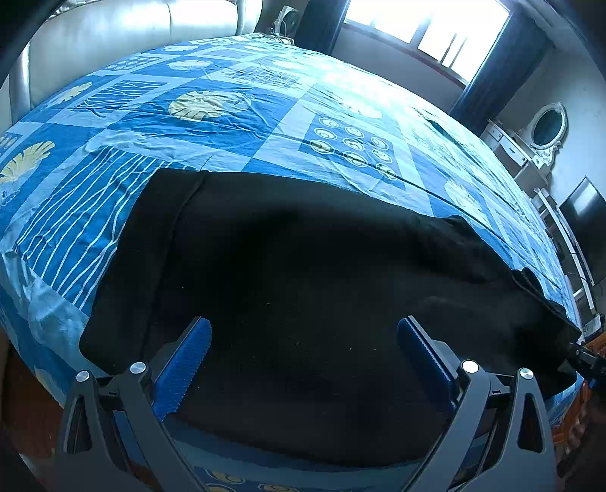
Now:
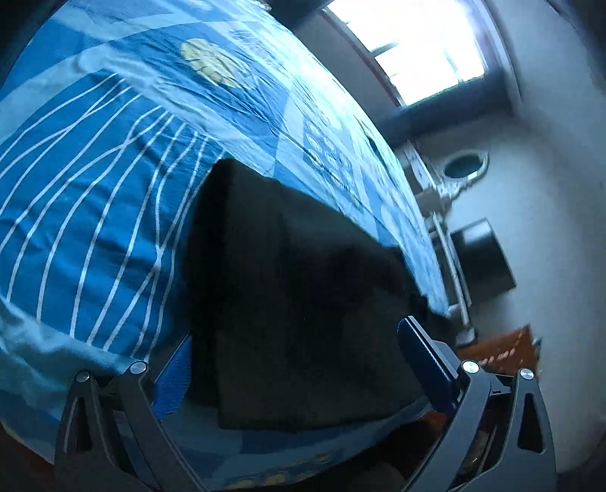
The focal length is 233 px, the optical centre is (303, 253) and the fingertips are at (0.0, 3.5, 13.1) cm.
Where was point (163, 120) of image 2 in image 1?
[137, 163]
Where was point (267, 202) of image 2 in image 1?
[179, 189]
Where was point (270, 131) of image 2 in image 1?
[256, 137]
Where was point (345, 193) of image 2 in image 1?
[370, 171]
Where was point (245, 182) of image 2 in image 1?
[165, 181]
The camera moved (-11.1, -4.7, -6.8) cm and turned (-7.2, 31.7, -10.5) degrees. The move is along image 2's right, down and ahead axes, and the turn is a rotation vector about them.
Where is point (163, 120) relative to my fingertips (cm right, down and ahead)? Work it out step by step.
In image 1: (137, 163)
Lens distortion: too large to triangulate
Depth by eye: about 12.2 cm
Right of the camera: about -9.9 cm
Down from the camera: about -9.3 cm
Offset = (right, down, depth) - fingertips = (-9.9, -9.3, 12.2) - (0.0, 3.5, 13.1) = (-9.9, -12.8, -0.9) cm
Between the fingers? no
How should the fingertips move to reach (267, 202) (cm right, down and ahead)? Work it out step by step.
In image 1: (179, 189)
Lens distortion: too large to triangulate
Depth by eye: about 13.5 cm
Right of the camera = (x - centre x) * depth / focal length = (267 - 303) * 13.5 / 233 = -2.1 cm
Down from the camera = (y - centre y) * depth / focal length = (202 - 253) * 13.5 / 233 = -3.0 cm
Offset = (right, down, depth) - fingertips = (-2.1, -3.0, 13.5) - (0.0, 3.5, 13.1) = (-2.1, -6.5, 0.4) cm
Between the fingers? no
